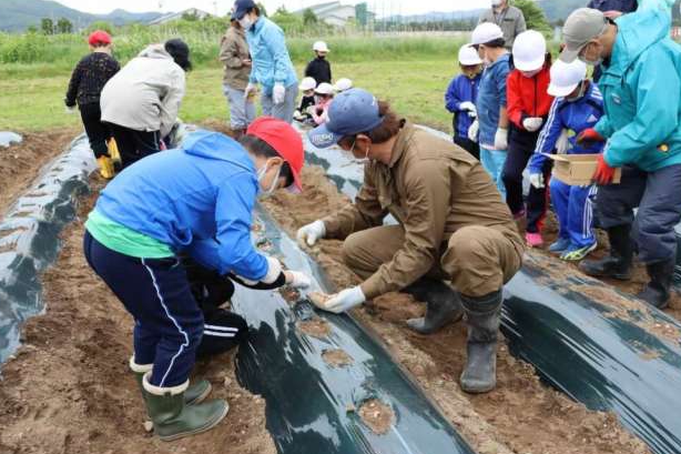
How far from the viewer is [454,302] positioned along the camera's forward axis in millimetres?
2963

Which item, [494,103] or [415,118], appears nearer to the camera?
[494,103]

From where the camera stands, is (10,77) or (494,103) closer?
(494,103)

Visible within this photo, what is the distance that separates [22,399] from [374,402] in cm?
132

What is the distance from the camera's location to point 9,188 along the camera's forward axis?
6.00 m

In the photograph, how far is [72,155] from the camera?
6.07 metres

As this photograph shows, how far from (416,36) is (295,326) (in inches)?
885

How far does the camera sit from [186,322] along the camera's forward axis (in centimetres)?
206

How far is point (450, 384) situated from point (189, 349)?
1163 millimetres

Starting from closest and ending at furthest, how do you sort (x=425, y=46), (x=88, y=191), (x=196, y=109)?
(x=88, y=191)
(x=196, y=109)
(x=425, y=46)

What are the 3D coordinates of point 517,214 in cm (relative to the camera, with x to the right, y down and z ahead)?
(142, -10, 454)

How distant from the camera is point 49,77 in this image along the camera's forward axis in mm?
15584

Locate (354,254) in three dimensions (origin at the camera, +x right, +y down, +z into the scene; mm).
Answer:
(75, 149, 3034)

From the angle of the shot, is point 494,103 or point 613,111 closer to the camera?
point 613,111

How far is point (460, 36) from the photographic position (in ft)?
78.6

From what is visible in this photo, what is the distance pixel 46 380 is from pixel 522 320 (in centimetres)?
220

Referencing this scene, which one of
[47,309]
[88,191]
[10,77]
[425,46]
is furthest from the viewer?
[425,46]

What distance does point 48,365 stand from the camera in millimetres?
2375

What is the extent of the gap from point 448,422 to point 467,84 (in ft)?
11.9

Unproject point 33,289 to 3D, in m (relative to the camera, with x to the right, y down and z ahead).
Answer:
(-1.63, 0.33, 3.03)

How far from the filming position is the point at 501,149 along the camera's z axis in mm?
4455

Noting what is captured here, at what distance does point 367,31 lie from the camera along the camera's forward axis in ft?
76.4

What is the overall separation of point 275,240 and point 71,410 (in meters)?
1.70
